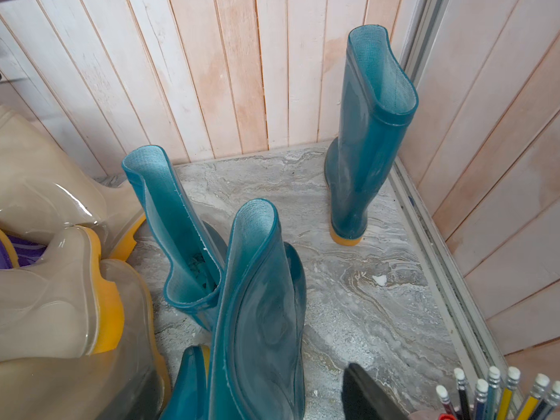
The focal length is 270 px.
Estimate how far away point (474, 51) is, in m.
0.387
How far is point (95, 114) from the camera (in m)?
0.595
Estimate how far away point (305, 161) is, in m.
0.604
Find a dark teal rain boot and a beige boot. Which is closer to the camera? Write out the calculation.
Dark teal rain boot: at (380, 99), depth ~ 27.1 cm
Beige boot: at (9, 177), depth ~ 40.6 cm
Depths: 27.1 < 40.6
Closer to the camera: dark teal rain boot
